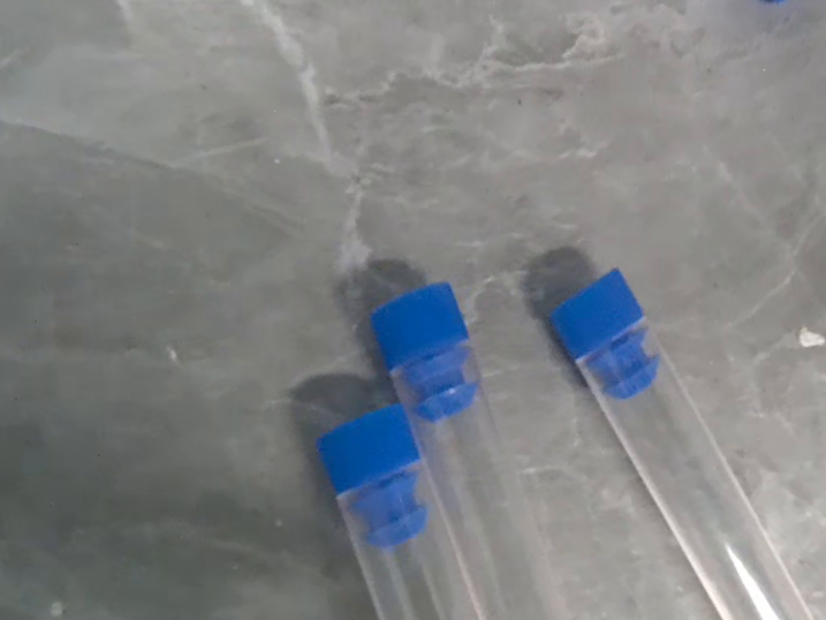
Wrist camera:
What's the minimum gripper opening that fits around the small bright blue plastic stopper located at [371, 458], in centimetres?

It measures about 1.4 centimetres.

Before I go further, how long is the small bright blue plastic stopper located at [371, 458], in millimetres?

It's 21 millimetres long.

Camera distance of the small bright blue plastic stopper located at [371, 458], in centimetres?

Roughly 12.7 centimetres.

